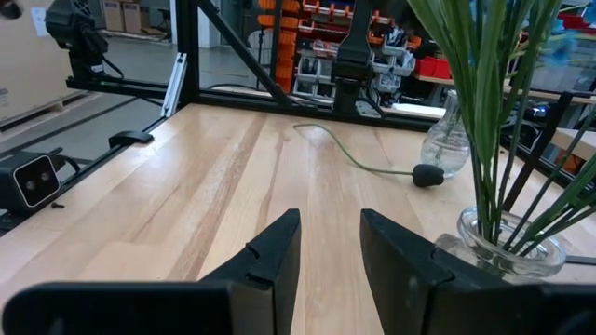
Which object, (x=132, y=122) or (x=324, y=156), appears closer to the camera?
(x=324, y=156)

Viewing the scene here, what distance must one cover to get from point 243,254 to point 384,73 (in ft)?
7.492

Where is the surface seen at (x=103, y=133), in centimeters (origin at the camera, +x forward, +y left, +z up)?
(240.1, 156.9, 28.6)

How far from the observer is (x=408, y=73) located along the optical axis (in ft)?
6.978

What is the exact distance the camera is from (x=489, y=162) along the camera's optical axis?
125 millimetres

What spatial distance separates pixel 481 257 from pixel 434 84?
2.487 metres

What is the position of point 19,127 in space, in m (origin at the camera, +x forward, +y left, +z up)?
(2.234, 2.093, 0.308)

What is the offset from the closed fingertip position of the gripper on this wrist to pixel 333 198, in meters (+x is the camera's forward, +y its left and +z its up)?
(0.289, -0.034, -0.020)

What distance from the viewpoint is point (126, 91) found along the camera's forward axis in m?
0.689

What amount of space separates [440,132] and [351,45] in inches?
11.09

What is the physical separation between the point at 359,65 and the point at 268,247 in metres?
0.628

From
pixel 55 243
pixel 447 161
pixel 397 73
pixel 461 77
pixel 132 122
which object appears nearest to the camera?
pixel 461 77

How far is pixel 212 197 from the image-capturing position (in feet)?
1.203

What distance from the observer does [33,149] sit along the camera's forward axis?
2039mm

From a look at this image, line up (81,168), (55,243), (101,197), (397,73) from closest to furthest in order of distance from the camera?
(55,243) < (101,197) < (81,168) < (397,73)

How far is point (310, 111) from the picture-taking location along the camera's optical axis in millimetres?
689

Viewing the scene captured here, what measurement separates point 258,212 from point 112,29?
599.5cm

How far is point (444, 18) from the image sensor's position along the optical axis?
0.098 m

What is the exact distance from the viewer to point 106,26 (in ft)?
16.199

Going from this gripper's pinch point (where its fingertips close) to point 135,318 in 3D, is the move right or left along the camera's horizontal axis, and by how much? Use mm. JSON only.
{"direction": "left", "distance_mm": 31}

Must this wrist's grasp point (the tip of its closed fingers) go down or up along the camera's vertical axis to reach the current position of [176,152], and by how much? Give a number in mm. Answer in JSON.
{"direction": "up", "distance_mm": 45}

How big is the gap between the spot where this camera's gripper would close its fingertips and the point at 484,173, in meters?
0.074

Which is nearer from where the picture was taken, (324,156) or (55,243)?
(55,243)

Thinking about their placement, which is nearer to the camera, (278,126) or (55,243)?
(55,243)

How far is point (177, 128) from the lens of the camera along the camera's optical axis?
544 mm

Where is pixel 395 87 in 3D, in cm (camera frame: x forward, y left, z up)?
(218.8, -69.2, 59.0)

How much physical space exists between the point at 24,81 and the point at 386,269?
120.85 inches
